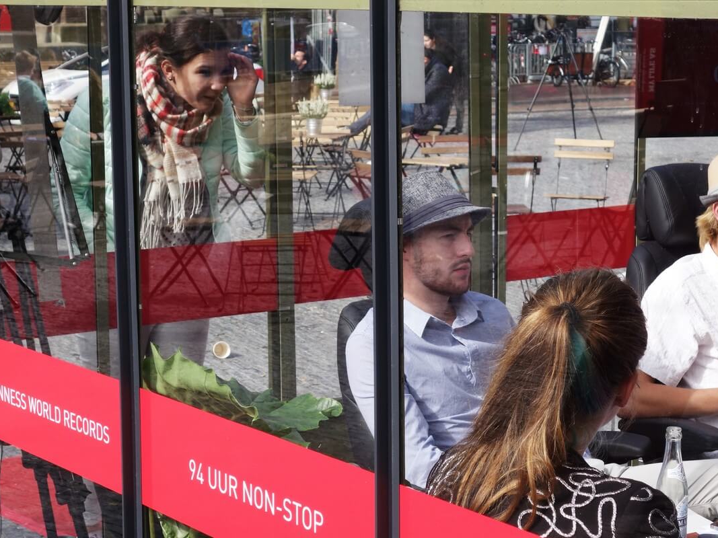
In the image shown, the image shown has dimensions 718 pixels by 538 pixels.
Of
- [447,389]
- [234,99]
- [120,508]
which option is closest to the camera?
[447,389]

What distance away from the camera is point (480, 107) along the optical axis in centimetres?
241

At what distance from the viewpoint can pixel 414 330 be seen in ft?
8.13

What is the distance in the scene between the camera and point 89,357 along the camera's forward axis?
3528 millimetres

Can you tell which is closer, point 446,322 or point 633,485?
point 633,485

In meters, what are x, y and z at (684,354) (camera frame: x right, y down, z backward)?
(0.63, 0.17, -2.10)

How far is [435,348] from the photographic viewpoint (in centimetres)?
244

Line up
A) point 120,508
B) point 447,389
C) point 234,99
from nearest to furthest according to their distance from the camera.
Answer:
point 447,389, point 234,99, point 120,508

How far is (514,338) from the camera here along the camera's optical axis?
222cm

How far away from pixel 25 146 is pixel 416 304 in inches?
76.2

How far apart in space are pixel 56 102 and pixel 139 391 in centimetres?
101

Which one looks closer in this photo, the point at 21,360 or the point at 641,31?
the point at 641,31

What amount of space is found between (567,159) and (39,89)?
83.0 inches

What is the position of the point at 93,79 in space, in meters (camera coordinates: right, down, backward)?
(-0.82, -0.58, -3.38)

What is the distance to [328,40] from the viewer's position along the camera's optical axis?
2607 millimetres

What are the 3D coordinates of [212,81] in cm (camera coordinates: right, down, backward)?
(-40, -51, -300)

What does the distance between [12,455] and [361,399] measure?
6.22 feet

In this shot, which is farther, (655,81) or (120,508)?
(120,508)

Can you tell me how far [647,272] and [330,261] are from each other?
0.86m

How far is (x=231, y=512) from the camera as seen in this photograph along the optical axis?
3.02m

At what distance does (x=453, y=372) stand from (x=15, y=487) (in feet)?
7.67

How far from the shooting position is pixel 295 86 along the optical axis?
2.71 m

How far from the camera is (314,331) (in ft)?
9.15
